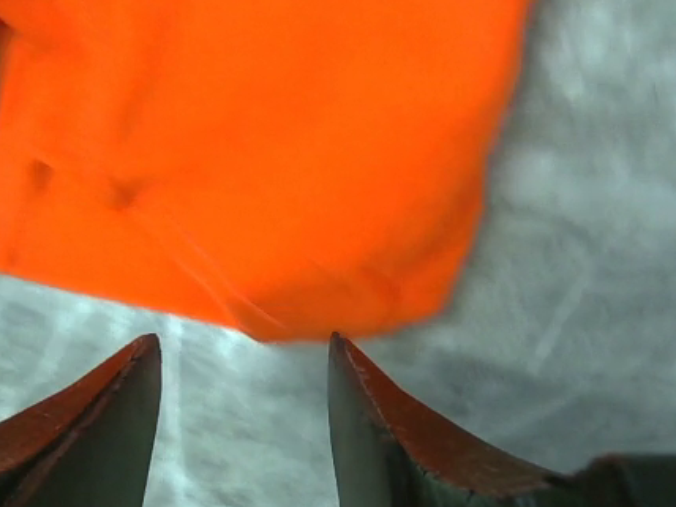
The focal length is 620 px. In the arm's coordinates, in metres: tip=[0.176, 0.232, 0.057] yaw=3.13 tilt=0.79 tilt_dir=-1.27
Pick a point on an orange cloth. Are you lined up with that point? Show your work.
Orange cloth: pixel (248, 98)
Spot straight below the gripper: (272, 333)
Error right in the image ≈ -0.006 m
Error up in the image ≈ 0.063 m
Image right, in the arm's axes = (cos(yaw), sin(yaw)) = (cos(3.13), sin(3.13)) = (-1.000, 0.012)
Image up, in the arm's axes = (-sin(yaw), cos(yaw)) = (-0.012, -1.000)
Move = error right · image right + error up · image up = -0.006 · (-1.000, 0.012) + 0.063 · (-0.012, -1.000) = (0.005, -0.063) m
Goal = tip + move = (0.176, 0.232) + (0.005, -0.063) = (0.181, 0.169) m
Length of the move = √(0.005² + (-0.063)²) = 0.063 m
Lined up (within 0.02 m)? 0.063 ≥ 0.02, so no
